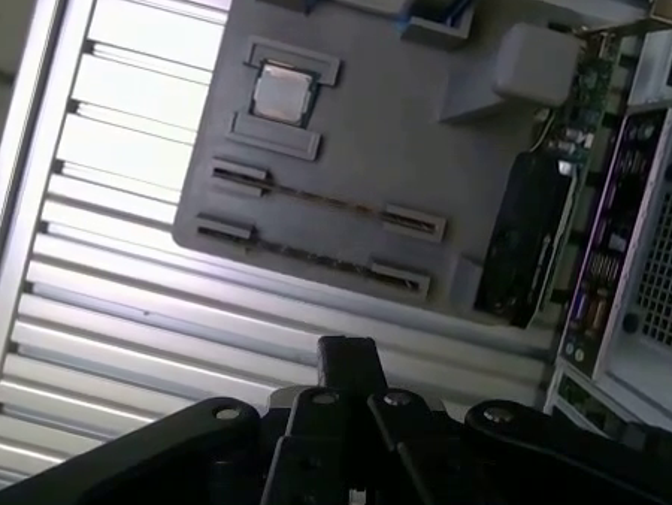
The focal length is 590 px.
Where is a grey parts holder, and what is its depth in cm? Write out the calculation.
Position in the image: (359, 193)
Endpoints: (337, 285), (405, 27)
Size in pixels = √((405 - 337)² + (285 - 27)²) = 267 px
True size ≈ 16.4 cm
Distance = focal length × true size / size in pixels = 590 × 16.4 / 267 = 36.2 cm
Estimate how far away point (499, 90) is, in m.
0.238
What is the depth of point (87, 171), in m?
0.374
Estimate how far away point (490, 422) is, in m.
0.104
